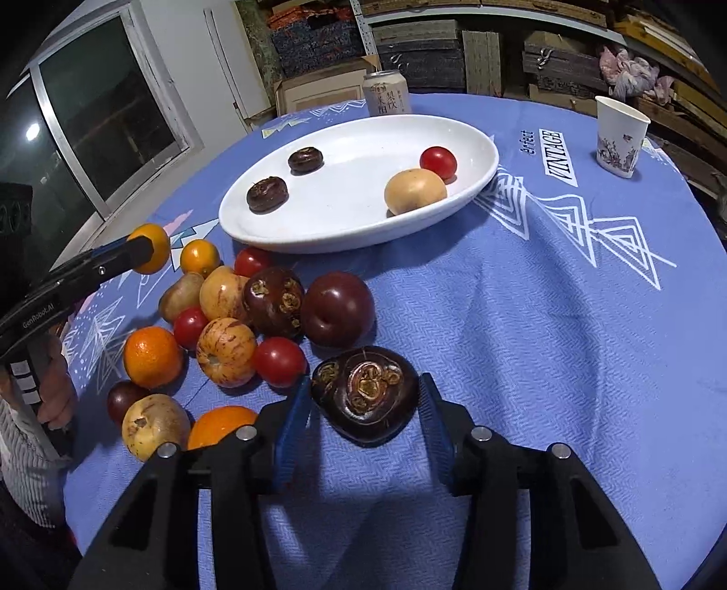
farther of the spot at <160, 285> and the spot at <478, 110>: the spot at <478, 110>
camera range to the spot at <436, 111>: 35.4 centimeters
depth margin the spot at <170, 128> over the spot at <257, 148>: 48.5 centimeters
